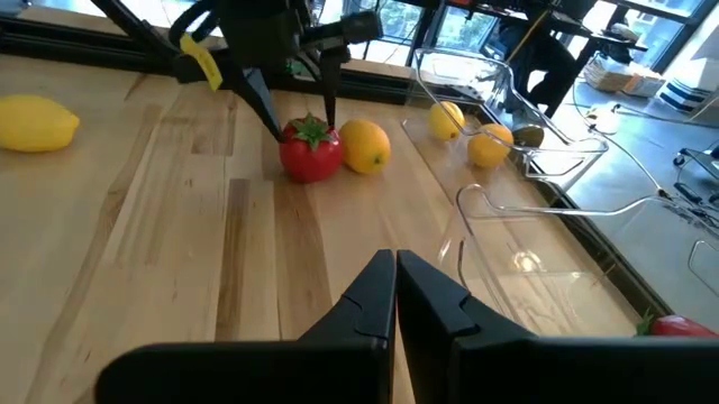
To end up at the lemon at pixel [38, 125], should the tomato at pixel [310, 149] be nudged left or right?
left
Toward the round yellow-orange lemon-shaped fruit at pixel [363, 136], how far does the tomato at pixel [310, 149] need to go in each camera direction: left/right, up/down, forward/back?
53 mm right, then 23 mm up, then 51 mm forward
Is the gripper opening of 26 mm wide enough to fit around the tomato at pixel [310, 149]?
nope
